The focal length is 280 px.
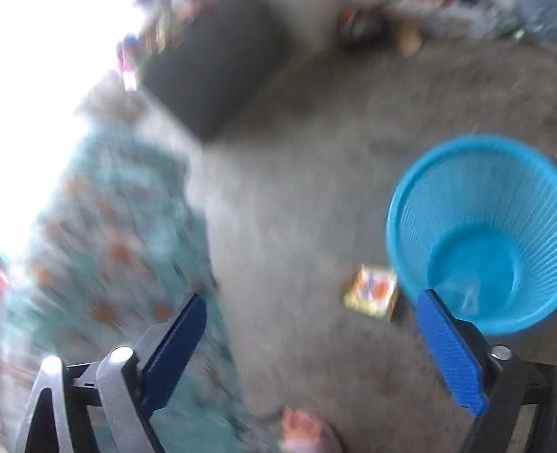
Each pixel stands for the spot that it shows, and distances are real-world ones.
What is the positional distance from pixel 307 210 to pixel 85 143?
50.8 centimetres

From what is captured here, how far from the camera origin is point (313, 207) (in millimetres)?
671

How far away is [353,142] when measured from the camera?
2.284 ft

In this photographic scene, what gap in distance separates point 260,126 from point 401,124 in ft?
1.63

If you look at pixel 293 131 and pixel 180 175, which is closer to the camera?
pixel 180 175

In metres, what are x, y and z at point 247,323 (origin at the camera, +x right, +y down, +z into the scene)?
(-0.075, 0.225, 0.624)

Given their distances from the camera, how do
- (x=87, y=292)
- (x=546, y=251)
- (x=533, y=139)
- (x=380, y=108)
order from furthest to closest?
(x=380, y=108) > (x=533, y=139) > (x=546, y=251) > (x=87, y=292)

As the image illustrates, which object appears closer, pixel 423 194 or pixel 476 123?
pixel 423 194

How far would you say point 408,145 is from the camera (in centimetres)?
60.1

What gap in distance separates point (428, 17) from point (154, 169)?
3.219 feet

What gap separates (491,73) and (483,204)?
0.53 metres

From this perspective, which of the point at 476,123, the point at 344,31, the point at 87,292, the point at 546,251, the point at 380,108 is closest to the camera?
the point at 87,292

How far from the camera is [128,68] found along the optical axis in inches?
33.98

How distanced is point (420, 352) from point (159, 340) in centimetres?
46.7

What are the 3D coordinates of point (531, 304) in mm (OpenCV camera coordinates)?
(329, 108, 246)

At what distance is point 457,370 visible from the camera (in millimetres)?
67

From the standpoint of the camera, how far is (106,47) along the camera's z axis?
1486mm

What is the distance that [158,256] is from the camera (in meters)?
0.27

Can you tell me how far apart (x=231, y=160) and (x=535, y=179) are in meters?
0.88

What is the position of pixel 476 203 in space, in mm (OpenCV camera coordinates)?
(312, -36, 363)

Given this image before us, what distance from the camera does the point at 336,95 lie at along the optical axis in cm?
82.2

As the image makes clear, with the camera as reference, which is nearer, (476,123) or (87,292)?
(87,292)

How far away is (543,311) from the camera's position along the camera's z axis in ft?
0.61
